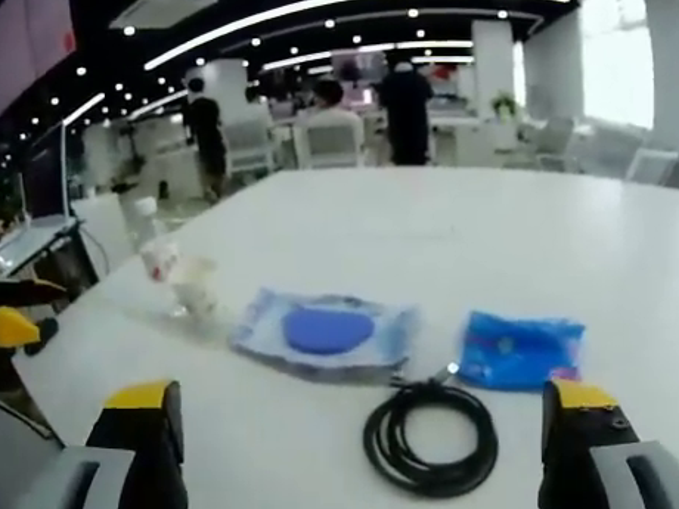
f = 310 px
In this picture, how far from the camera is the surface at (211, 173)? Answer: roughly 133.1 inches
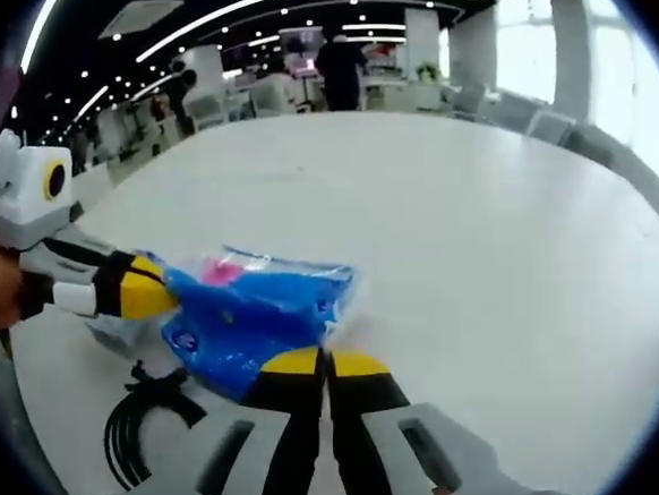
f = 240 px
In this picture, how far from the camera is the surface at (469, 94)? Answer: roughly 72.8 inches
